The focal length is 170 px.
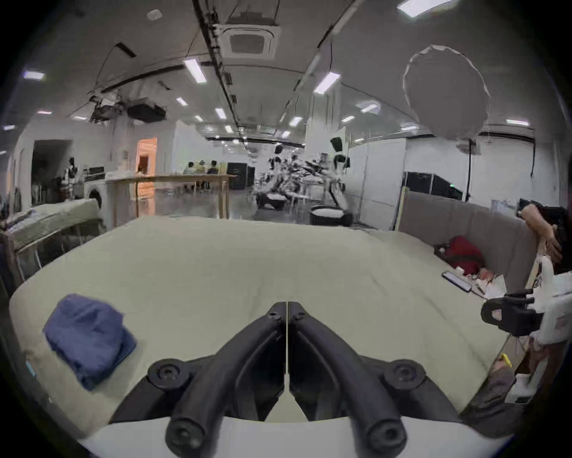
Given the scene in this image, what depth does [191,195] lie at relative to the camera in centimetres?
552.0

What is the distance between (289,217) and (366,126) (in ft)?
24.945

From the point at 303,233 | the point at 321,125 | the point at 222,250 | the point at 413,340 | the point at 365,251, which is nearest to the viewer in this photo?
the point at 413,340

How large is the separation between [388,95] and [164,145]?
30.934 feet

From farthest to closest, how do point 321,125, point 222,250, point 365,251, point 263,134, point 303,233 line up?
point 263,134
point 321,125
point 303,233
point 365,251
point 222,250

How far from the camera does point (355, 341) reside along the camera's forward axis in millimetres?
265

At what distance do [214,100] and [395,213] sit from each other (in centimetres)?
819.9

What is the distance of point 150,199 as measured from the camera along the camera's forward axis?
4406mm

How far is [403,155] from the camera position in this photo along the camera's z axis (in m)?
2.228

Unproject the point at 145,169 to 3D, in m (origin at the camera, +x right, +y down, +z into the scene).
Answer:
(-5.930, -2.514, 5.231)

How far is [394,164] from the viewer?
2.447 m

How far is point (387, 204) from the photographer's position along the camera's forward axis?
2.671 m

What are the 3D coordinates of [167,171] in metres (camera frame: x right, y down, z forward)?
(-4.686, -2.291, 5.402)

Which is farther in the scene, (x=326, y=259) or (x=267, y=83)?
(x=267, y=83)

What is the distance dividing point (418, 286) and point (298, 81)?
305.90 inches

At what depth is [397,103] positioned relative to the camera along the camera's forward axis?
5.072 m

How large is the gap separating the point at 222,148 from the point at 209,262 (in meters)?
8.500

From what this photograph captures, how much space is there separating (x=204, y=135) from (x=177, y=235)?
862.3cm

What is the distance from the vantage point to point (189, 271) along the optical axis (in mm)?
433

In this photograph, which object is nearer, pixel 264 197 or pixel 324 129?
pixel 264 197

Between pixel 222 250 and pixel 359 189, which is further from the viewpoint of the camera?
pixel 359 189

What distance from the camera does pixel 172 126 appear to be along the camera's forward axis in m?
4.881

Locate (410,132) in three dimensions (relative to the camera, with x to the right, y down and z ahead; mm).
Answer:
(5894, -4602, 5714)
